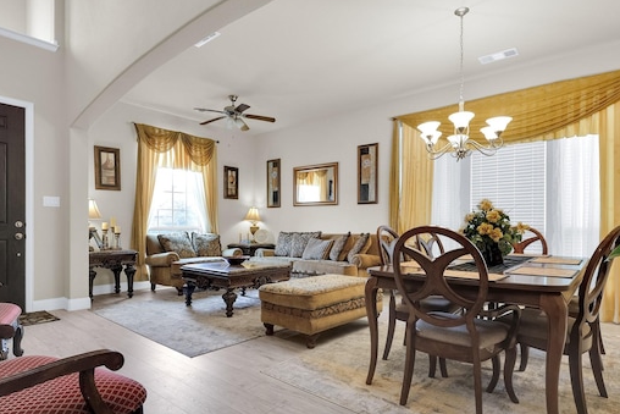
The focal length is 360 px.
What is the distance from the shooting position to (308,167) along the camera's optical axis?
21.9ft

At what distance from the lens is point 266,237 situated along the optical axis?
7.34 meters

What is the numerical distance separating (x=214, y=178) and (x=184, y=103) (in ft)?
4.92

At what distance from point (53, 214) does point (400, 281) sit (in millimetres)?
4162

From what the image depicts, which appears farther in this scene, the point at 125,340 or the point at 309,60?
the point at 309,60

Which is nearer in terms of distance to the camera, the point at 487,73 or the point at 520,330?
the point at 520,330

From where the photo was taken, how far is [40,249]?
4.11m

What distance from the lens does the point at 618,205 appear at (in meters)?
3.81

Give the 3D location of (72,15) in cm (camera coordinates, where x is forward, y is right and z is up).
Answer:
(428, -271, 218)

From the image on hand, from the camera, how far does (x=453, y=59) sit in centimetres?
424

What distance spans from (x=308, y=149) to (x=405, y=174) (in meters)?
2.07

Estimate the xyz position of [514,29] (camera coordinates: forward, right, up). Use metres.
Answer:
(3.63, 1.97, 1.70)

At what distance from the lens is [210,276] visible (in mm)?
4070

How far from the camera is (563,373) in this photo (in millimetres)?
2446

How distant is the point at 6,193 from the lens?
3904 millimetres

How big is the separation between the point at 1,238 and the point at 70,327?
1311 mm

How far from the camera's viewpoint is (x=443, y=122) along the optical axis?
4948 mm

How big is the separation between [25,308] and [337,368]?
3.69 m

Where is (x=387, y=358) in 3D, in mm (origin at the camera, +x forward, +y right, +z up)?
(2677, 584, -1144)

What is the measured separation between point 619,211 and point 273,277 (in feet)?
12.4

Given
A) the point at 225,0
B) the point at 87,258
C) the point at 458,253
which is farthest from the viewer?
the point at 87,258

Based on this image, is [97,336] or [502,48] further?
[502,48]

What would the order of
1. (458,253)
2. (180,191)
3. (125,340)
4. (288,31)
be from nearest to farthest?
(458,253), (125,340), (288,31), (180,191)
